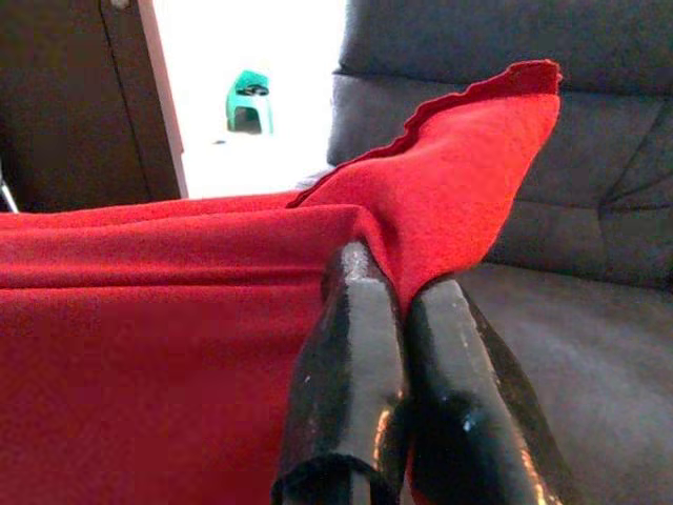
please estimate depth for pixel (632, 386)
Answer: 480 mm
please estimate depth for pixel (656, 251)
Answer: 661 mm
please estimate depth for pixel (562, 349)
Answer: 528 mm
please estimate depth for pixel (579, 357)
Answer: 518 mm
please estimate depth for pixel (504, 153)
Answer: 105 mm
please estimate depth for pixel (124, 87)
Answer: 1011 mm
